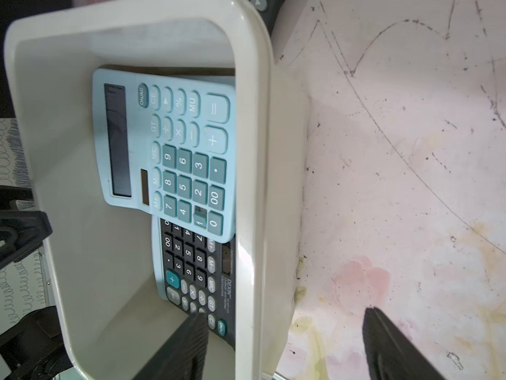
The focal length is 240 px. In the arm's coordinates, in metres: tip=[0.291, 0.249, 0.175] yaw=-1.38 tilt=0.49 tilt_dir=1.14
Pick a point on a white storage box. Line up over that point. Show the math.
White storage box: at (195, 26)
Going straight down, the gripper lands at: (348, 213)
Gap right in the image ≈ -0.054 m
Gap up in the image ≈ 0.115 m
Image right, in the arm's axes = (cos(yaw), sin(yaw)) = (cos(-1.38), sin(-1.38)) = (0.190, -0.982)
Image up, in the arm's axes = (-sin(yaw), cos(yaw)) = (0.982, 0.190)
Move = gap right × image right + gap up × image up = -0.054 × (0.190, -0.982) + 0.115 × (0.982, 0.190) = (0.103, 0.075) m
Target = tip + move = (0.291, 0.249) + (0.103, 0.075) = (0.394, 0.324) m
Distance to move = √(0.103² + 0.075²) = 0.127 m
Lined up before the move (within 0.02 m)? 0.127 ≥ 0.02, so no
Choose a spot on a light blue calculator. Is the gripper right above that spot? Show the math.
Light blue calculator: at (164, 122)
Going straight down, the gripper lands at: (348, 213)
Gap right in the image ≈ -0.139 m
Gap up in the image ≈ 0.080 m
Image right, in the arm's axes = (cos(yaw), sin(yaw)) = (cos(-1.38), sin(-1.38)) = (0.190, -0.982)
Image up, in the arm's axes = (-sin(yaw), cos(yaw)) = (0.982, 0.190)
Move = gap right × image right + gap up × image up = -0.139 × (0.190, -0.982) + 0.080 × (0.982, 0.190) = (0.052, 0.152) m
Target = tip + move = (0.291, 0.249) + (0.052, 0.152) = (0.343, 0.401) m
Distance to move = √(0.052² + 0.152²) = 0.161 m
Lined up (within 0.02 m)? 0.161 ≥ 0.02, so no
